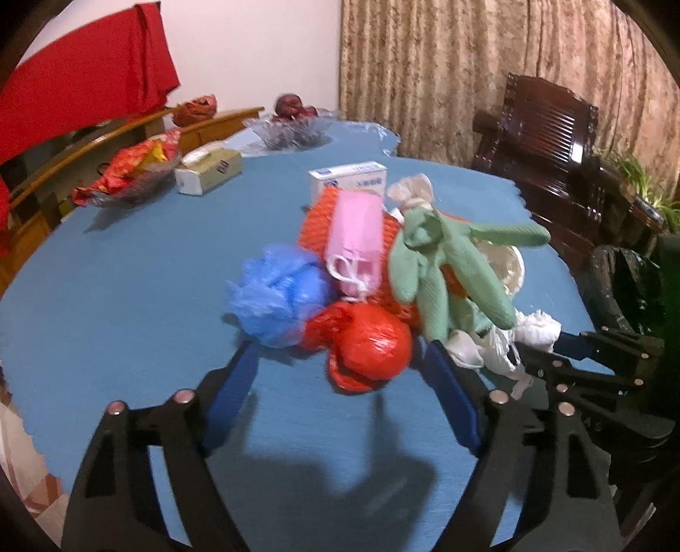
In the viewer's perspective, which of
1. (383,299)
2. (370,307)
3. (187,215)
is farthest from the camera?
(187,215)

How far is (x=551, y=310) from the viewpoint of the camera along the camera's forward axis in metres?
0.21

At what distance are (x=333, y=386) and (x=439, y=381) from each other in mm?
90

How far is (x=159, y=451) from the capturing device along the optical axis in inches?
4.66

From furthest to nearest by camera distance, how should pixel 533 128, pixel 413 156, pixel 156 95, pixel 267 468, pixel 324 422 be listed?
pixel 413 156, pixel 533 128, pixel 156 95, pixel 324 422, pixel 267 468

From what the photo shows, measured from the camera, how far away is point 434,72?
4.989 ft

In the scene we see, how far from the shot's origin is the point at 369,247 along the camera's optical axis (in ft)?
0.62

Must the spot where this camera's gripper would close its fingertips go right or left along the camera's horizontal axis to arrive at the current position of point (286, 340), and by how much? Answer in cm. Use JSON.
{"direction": "left", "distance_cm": 3.6}

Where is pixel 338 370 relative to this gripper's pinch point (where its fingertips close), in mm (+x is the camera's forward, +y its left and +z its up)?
(35, 2, -26)

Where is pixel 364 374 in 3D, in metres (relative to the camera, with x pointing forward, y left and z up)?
(0.152, -0.013, -0.059)

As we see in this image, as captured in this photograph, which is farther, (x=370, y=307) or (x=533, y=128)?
(x=533, y=128)

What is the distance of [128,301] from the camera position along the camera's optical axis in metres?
0.22

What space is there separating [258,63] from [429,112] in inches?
55.78

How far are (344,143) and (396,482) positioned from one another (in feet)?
2.40

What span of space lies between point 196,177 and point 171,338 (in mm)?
328

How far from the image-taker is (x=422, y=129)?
189.7 cm

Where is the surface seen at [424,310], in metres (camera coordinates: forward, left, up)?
(0.171, -0.055, -0.022)

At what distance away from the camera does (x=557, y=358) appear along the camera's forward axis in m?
0.12

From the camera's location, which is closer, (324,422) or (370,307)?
(324,422)

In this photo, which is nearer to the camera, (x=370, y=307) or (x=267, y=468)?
(x=267, y=468)

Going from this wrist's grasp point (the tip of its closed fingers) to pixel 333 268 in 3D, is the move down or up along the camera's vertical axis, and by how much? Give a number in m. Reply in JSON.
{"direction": "up", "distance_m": 0.041}

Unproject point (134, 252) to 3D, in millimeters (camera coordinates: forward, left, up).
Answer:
(295, 307, 38)

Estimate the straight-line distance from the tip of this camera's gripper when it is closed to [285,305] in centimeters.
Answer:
5.3

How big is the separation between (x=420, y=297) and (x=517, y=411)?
12.1 cm

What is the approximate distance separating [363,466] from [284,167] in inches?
20.71

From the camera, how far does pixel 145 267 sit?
0.27 metres

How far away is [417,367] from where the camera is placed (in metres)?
0.18
